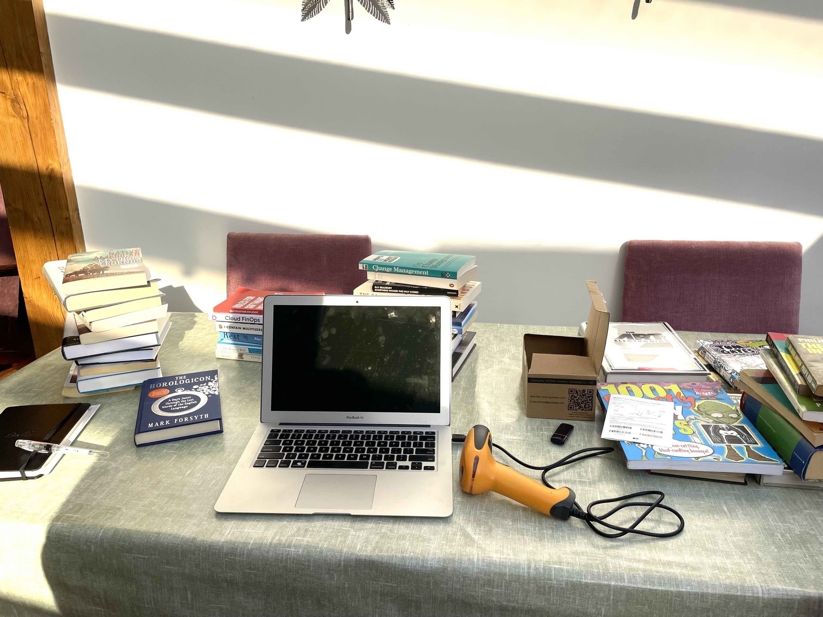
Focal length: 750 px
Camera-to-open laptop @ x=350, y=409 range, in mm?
approx. 1191 millimetres
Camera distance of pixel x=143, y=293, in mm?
approx. 1413 millimetres
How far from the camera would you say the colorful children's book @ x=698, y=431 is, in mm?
approx. 1162 millimetres
